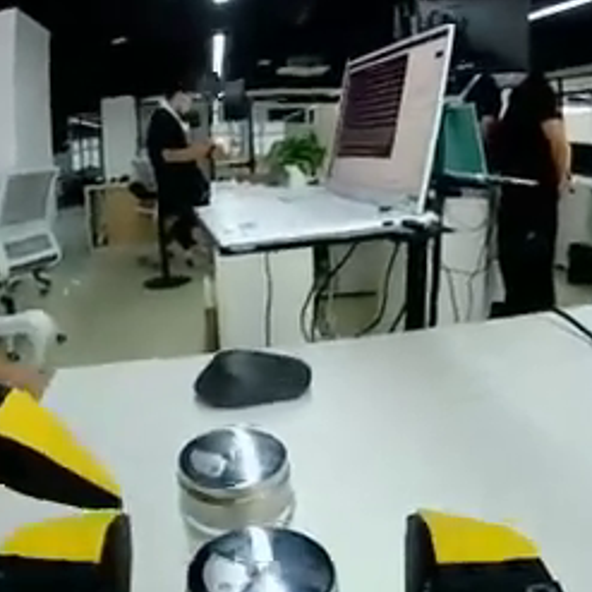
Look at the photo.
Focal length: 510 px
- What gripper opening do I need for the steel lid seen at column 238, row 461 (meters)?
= 0.042
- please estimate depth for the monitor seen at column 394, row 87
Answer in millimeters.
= 664
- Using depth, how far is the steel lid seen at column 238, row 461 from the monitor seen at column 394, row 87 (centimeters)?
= 62.8
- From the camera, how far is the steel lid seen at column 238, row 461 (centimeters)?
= 18.5
